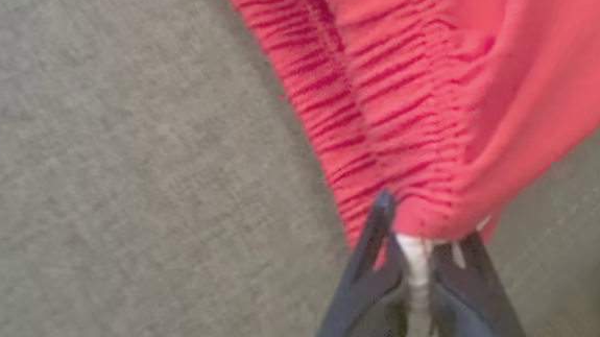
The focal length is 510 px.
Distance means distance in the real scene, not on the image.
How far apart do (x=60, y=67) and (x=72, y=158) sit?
0.066 ft

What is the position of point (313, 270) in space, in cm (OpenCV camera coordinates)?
(0.4, 2.5, 12.7)

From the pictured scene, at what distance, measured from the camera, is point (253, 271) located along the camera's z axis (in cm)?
12.4

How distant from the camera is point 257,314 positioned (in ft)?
0.404

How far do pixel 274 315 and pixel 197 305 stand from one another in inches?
0.68

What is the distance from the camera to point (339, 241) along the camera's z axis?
5.08 inches

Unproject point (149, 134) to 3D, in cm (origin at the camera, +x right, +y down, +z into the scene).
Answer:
(-3.2, -0.8, 12.3)

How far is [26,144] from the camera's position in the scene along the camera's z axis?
11.8 cm

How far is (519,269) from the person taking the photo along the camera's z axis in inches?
5.67

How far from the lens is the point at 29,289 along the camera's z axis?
11.4cm

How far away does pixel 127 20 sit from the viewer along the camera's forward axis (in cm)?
12.6

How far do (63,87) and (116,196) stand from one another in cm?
2.6

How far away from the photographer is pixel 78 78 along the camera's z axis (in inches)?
4.80

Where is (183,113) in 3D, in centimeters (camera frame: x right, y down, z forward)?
(-2.6, -1.3, 12.5)

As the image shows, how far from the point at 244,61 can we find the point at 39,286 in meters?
0.064

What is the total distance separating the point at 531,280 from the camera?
0.483 ft
